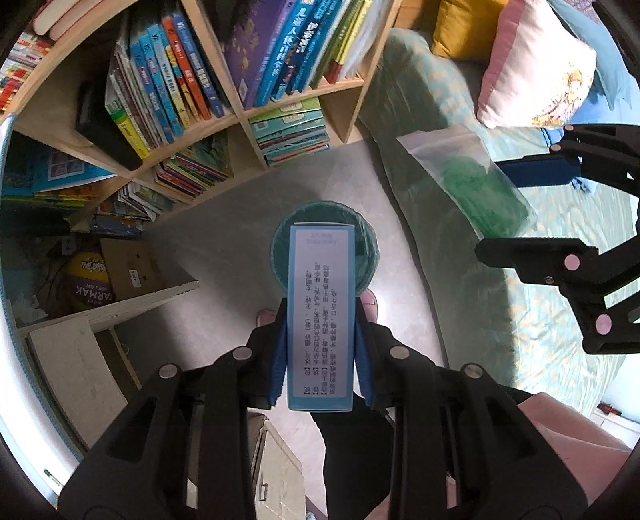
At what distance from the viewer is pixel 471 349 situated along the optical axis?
60.4cm

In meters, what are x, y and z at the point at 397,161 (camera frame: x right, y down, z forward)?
(0.221, -0.256, 0.661)

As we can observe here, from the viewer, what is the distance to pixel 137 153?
0.380 meters

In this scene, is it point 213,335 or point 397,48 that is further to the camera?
point 213,335

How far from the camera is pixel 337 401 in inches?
3.42

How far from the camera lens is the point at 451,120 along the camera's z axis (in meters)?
0.399

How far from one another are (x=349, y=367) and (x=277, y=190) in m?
0.772

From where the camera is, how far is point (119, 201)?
0.501 metres

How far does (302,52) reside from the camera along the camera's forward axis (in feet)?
1.039

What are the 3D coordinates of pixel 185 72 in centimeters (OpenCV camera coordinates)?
(-21.1, -27.7, 26.5)

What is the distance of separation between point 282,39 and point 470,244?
55.2 cm

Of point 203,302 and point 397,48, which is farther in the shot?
point 203,302

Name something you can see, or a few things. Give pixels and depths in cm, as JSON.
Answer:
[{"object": "grey floor", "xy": [224, 240], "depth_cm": 78.7}, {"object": "green liner", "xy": [366, 256], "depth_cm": 56.7}, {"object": "light-blue box", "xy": [321, 316], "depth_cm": 9.5}]

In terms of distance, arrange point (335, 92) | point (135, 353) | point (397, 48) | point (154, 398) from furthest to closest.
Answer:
point (135, 353) > point (335, 92) > point (397, 48) > point (154, 398)

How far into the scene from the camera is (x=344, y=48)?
33.4 cm

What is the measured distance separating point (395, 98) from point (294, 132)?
28.7cm

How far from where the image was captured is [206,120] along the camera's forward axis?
1.370 feet

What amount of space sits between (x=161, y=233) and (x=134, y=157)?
448 millimetres
